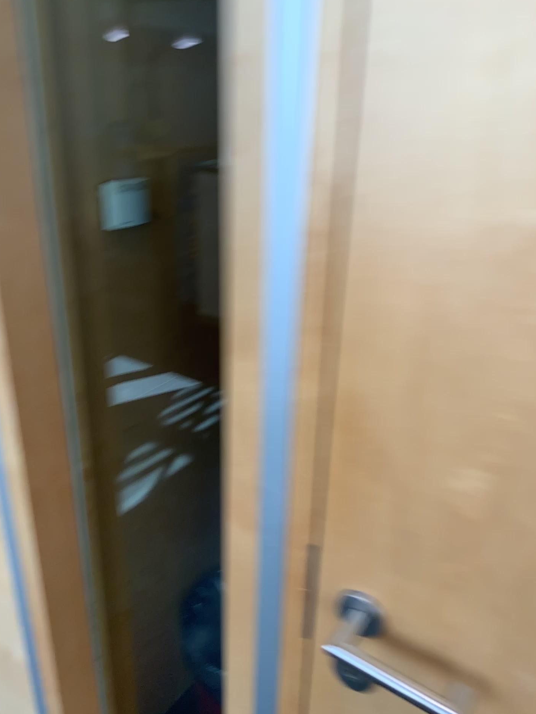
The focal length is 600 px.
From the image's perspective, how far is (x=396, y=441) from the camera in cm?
57

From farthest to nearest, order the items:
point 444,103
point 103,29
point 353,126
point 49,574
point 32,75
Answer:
point 49,574, point 103,29, point 32,75, point 353,126, point 444,103

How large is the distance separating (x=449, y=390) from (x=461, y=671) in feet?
1.01

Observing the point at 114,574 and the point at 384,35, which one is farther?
the point at 114,574

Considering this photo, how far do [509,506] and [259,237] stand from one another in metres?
0.34

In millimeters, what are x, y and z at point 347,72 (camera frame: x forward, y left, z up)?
(484, -64, 230)

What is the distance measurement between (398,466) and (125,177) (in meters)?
0.74

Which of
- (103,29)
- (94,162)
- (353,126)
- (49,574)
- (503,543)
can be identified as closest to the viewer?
(353,126)

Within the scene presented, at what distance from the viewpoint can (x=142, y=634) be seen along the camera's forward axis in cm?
147

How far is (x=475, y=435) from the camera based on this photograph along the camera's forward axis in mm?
517

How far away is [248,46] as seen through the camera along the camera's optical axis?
3.72 ft

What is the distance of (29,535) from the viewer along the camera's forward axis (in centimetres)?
107

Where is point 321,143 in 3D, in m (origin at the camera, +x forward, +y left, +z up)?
(0.51, -0.05, 0.18)

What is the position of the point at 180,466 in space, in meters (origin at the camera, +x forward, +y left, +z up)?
(1.46, 0.21, -0.27)

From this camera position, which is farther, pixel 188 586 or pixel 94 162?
pixel 188 586

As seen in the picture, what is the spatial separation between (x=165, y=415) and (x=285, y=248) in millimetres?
669

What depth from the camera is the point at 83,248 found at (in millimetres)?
1000

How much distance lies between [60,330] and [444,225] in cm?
67

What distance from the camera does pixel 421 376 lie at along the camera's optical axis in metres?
0.53

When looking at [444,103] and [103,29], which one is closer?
[444,103]

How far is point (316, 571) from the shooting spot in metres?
0.69

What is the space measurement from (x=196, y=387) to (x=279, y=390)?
2.26ft

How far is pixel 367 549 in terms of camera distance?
24.7 inches
